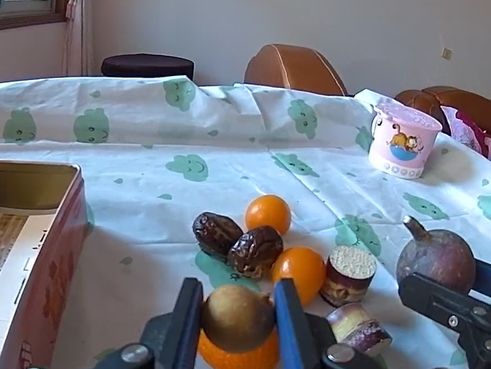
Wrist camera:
Question: If this photo were flipped upside down, would the pink cartoon cup at (404, 133) appear below the small round brown fruit at (236, 315)?
Answer: yes

Question: Moving the pink cartoon cup at (404, 133) away from the photo's centre by pulling: which side is the puller on, right or left?
Answer: right

Question: To increase the gap between the pink cartoon cup at (404, 133) and the small round brown fruit at (236, 315) by moving only the pink cartoon cup at (404, 133), do I sweep it left or right in the image?
Answer: right

Question: Someone says the pink cartoon cup at (404, 133) is farther from the camera than the small round brown fruit at (236, 315). Are they right?
Answer: yes

